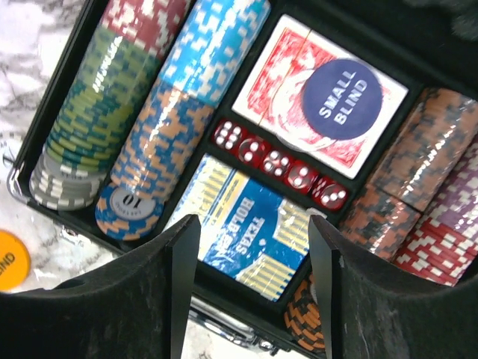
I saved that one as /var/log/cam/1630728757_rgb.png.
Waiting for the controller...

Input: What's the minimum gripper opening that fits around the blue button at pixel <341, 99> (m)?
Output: Roughly 0.048 metres
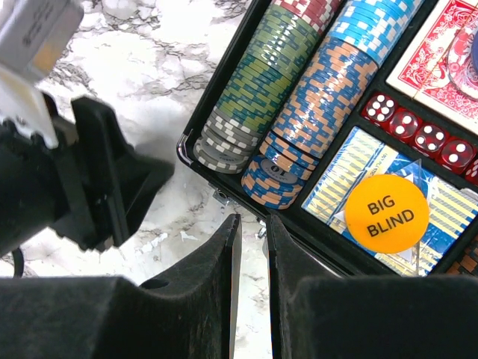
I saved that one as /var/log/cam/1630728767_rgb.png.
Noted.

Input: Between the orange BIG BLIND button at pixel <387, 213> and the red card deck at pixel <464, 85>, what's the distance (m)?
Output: Roughly 0.088 metres
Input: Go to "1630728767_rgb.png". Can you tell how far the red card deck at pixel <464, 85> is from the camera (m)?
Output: Roughly 0.189 metres
